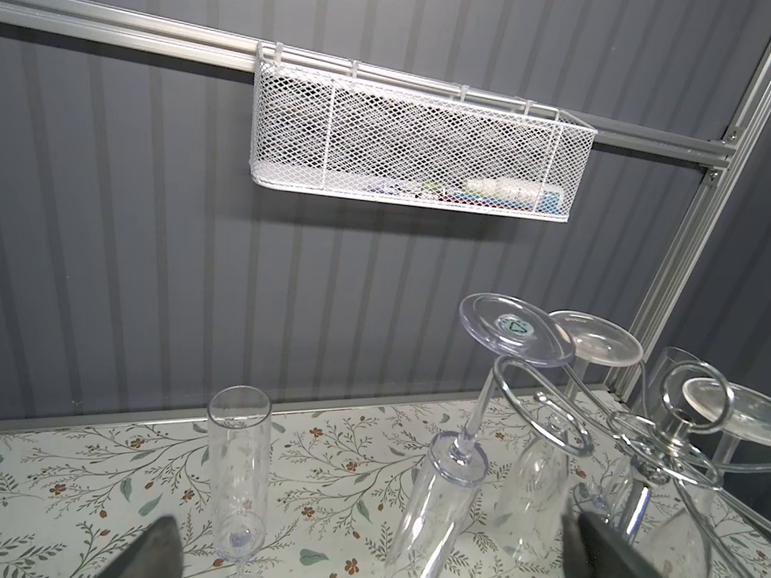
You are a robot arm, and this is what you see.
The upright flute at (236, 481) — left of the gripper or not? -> Yes.
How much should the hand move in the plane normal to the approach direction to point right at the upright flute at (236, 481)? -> 0.10 meters left; 0.18 meters down.
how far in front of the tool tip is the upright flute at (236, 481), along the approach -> 0.17 meters.
